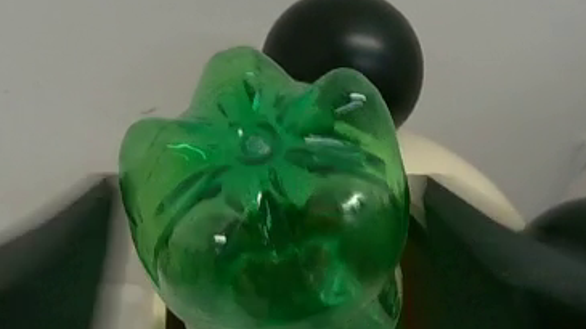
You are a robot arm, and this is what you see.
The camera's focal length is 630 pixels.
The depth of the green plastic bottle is 0.11 m.
